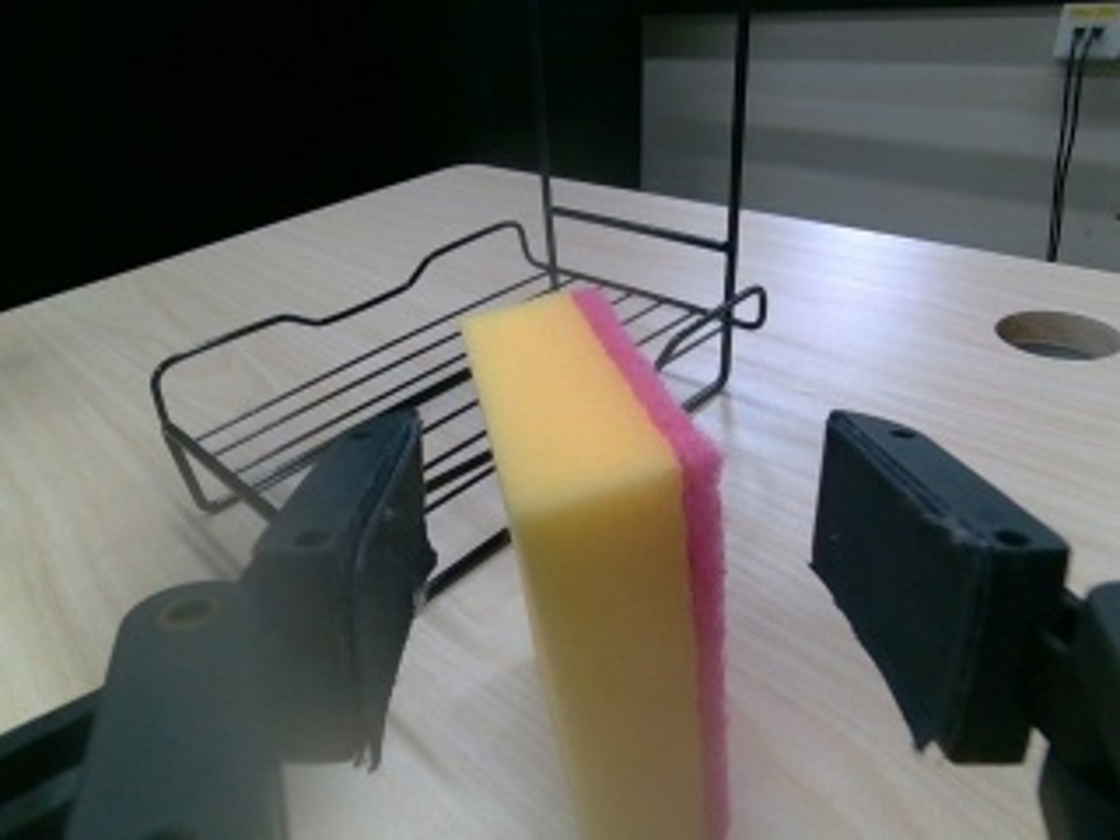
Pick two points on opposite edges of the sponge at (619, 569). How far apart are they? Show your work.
Actual size ≈ 3.0 cm
Opposite edges: (528, 591), (719, 546)
Apparent size = √((719 − 528)² + (591 − 546)²) = 196 px
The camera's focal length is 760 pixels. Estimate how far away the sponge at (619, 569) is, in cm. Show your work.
Distance = focal length × actual size / apparent size = 760 × 3.0 / 196 = 11.6 cm
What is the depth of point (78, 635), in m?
0.249
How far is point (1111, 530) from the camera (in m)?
0.236
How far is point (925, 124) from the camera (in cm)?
128.9
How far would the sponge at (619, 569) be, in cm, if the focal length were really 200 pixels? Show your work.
Distance = focal length × actual size / apparent size = 200 × 3.0 / 196 = 3.1 cm
